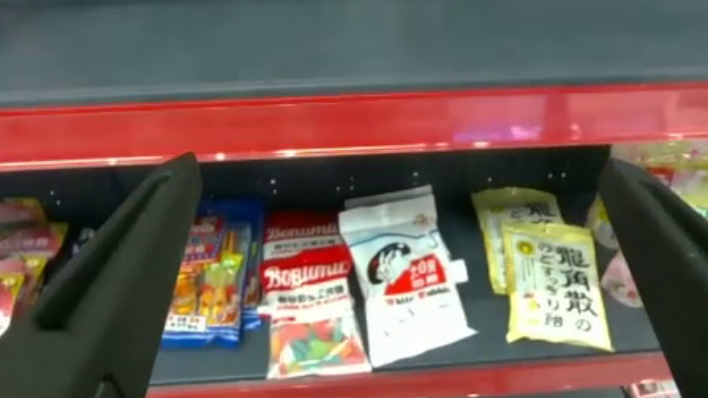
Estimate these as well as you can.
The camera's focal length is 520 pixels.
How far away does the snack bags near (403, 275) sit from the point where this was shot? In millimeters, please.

681

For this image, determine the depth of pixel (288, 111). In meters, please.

0.340

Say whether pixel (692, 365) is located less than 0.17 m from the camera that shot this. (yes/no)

yes

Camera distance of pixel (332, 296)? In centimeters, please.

66.7

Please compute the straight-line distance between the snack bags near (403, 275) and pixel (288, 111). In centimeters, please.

39.1

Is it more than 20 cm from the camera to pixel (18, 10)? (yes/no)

yes

